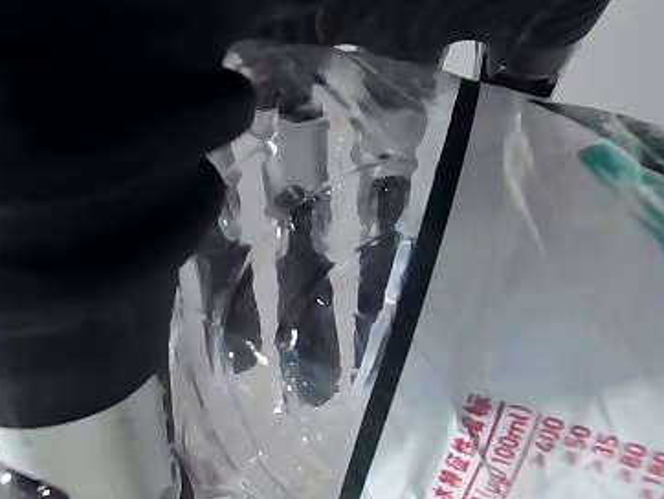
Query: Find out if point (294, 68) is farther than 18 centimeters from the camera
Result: no
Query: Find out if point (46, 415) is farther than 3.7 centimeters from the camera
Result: yes
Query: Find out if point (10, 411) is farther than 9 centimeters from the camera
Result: no
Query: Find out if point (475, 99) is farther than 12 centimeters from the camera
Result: no
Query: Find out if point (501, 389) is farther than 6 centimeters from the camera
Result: yes
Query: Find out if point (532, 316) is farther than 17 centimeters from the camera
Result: no
